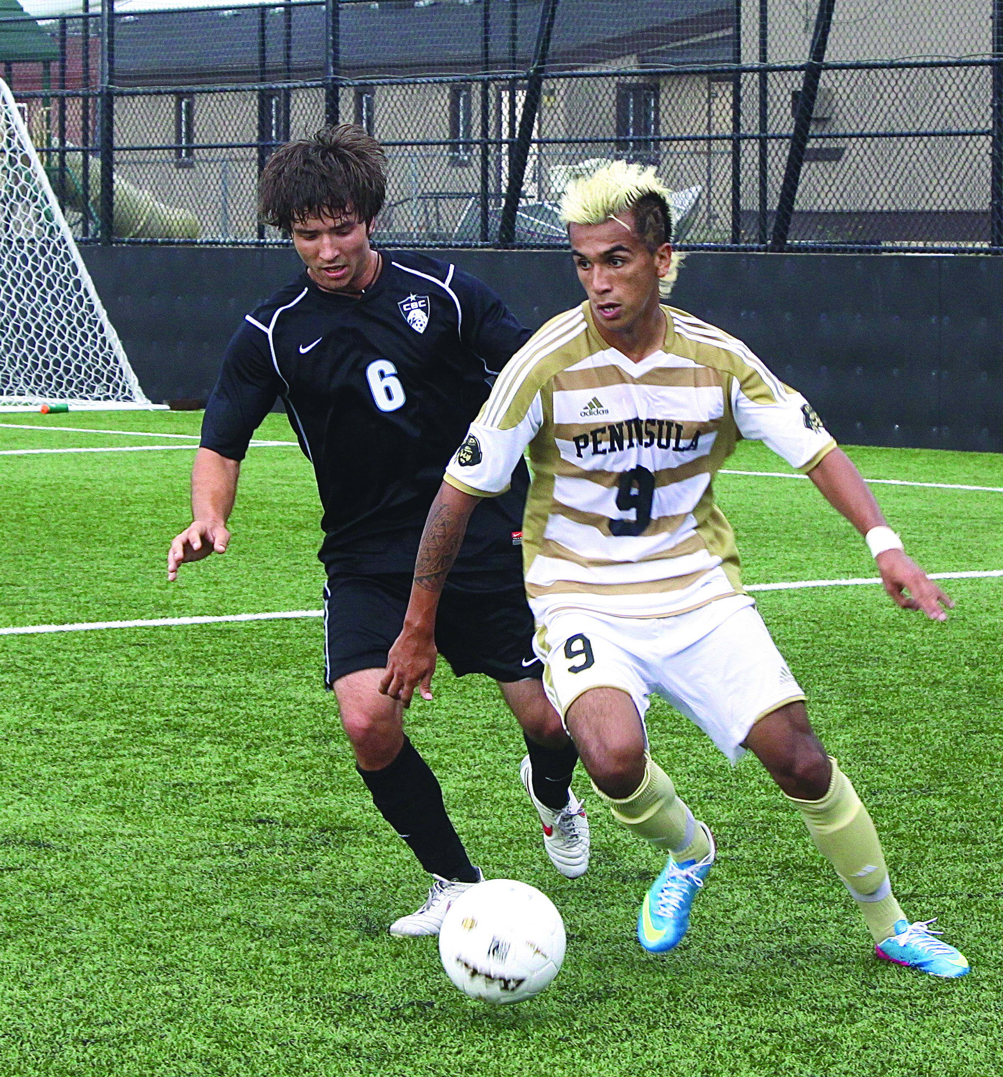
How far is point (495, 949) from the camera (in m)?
6.38
